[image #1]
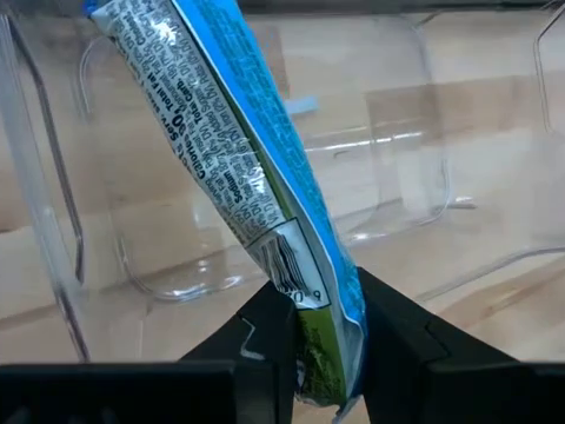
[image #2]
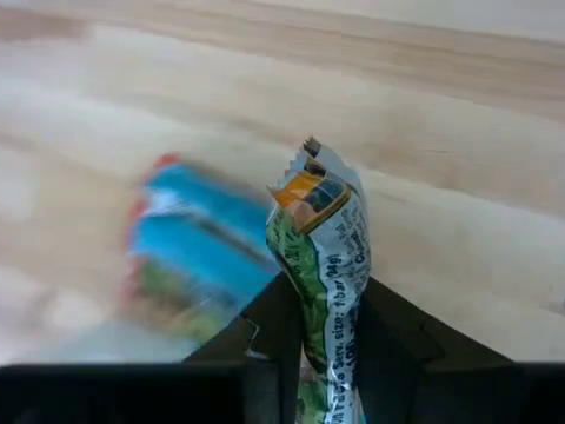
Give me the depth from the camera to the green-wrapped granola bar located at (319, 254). Looks like 81 mm.
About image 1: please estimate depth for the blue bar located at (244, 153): Looks like 79 mm.
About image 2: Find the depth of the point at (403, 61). 185 mm from the camera.
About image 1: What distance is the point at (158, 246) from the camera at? Close to 201 mm.
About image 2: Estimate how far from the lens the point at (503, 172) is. Looks like 183 mm.
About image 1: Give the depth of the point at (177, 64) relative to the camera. Its depth is about 80 mm.
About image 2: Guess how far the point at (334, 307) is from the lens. 83 mm, roughly.
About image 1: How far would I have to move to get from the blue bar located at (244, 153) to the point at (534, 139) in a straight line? Just about 330 mm.
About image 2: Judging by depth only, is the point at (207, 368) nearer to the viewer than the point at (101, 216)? yes
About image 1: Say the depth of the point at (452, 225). Maybe 281 mm.
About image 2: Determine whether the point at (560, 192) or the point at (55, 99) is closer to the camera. Pretty sure it's the point at (560, 192).
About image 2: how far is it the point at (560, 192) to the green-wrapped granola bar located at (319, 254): Roughly 159 mm in a straight line.
